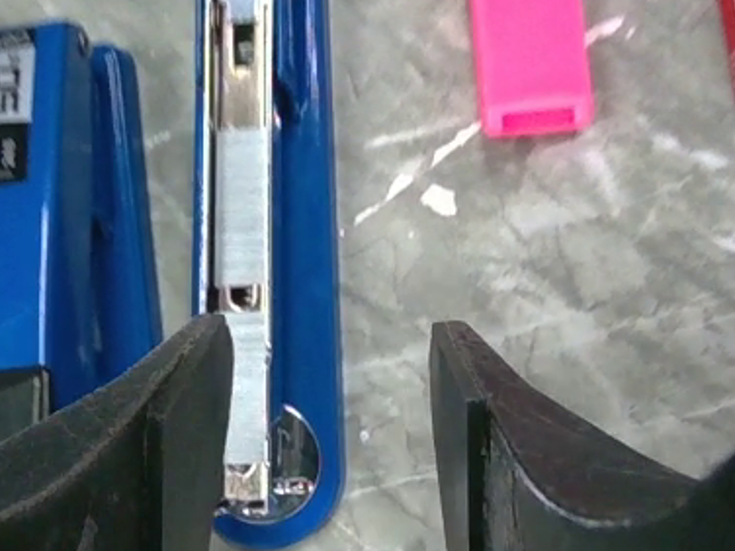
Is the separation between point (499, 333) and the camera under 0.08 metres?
No.
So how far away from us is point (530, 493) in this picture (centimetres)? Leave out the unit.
7.0
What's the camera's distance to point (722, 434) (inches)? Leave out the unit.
7.9
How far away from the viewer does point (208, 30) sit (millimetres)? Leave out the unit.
192
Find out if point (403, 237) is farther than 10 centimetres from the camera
Yes.
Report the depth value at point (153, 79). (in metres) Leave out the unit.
0.219
